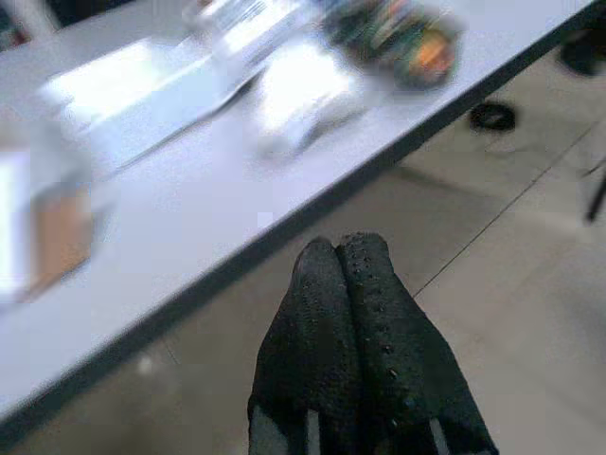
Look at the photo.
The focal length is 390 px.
> Where along the depth axis is the spot at pixel (403,319), counting from the camera?
6.5cm
> Where along the depth axis is the spot at pixel (339,386), counting from the camera?
5.7cm
> Where along the depth axis is the spot at pixel (526,301), counting from the camera?
88.0cm
